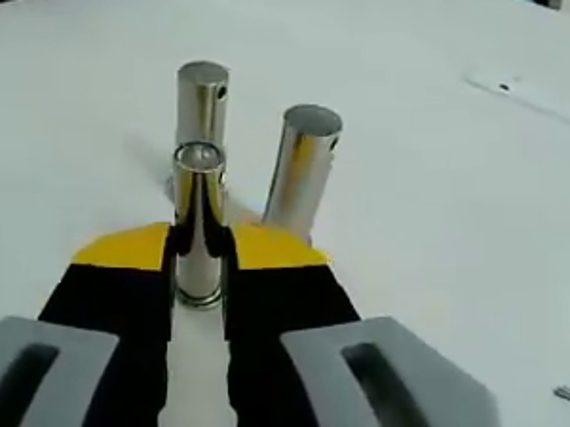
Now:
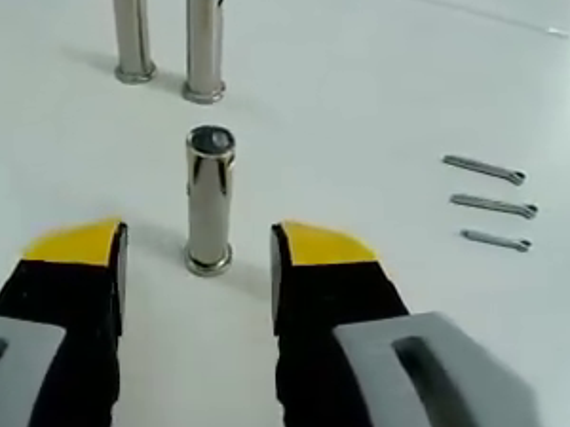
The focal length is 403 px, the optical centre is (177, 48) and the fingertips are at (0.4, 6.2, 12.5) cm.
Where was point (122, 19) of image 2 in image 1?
[188, 115]
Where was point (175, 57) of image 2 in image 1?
[255, 176]
